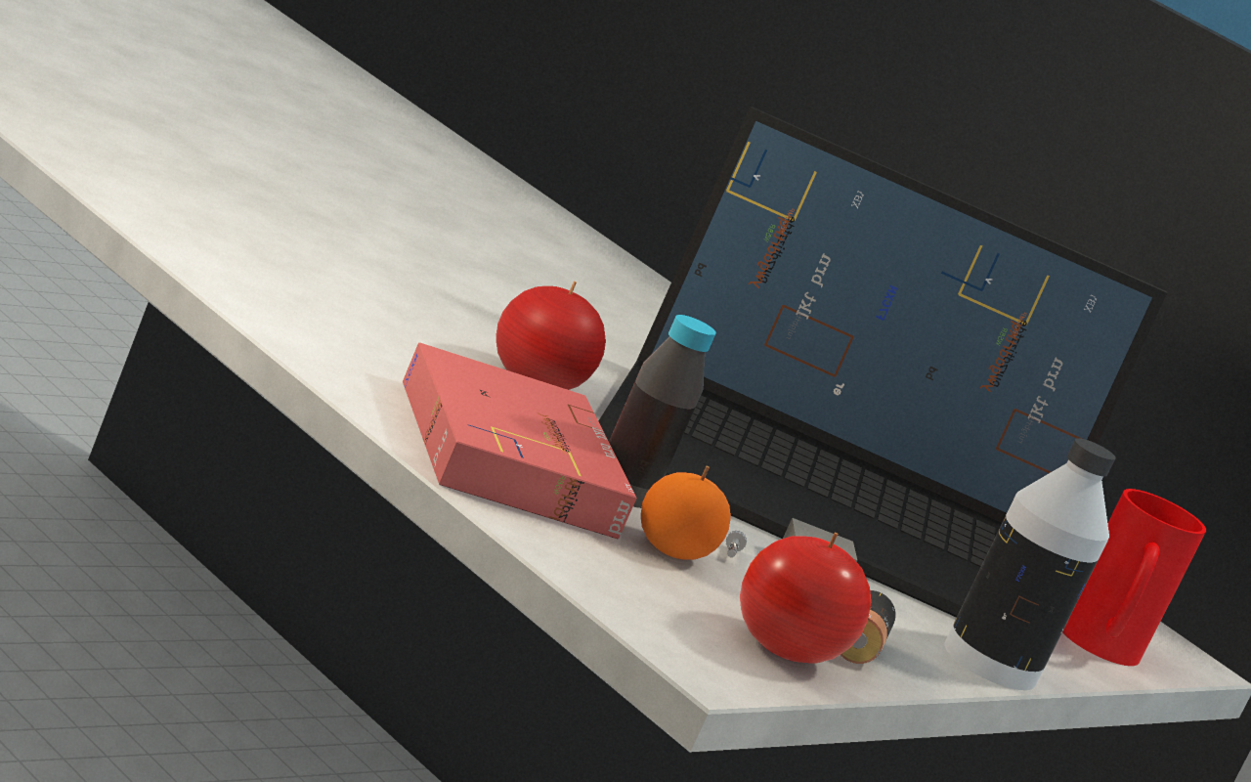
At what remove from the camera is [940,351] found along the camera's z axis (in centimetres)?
236.0

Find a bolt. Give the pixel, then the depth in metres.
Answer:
[735, 543], 2.068 metres

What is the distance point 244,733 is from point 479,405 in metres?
1.068

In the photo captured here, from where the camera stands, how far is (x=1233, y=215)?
2.515 metres

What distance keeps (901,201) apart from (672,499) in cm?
46.0

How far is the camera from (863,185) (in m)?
2.356

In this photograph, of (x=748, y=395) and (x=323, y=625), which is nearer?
(x=748, y=395)

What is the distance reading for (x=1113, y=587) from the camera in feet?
7.154

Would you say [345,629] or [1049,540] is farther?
[345,629]

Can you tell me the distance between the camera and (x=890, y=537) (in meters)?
2.215

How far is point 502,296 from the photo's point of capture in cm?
243.1

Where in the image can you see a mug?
(1134, 577)

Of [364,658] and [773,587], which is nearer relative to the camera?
[773,587]

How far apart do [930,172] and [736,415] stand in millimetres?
482

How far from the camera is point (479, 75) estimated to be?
311.3 cm

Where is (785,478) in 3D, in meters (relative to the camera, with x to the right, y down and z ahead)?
(0.119, 0.065, 2.242)

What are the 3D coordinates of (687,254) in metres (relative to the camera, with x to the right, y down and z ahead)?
(0.049, -0.108, 2.369)

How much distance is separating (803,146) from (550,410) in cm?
38.2

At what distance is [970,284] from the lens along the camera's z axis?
7.726ft
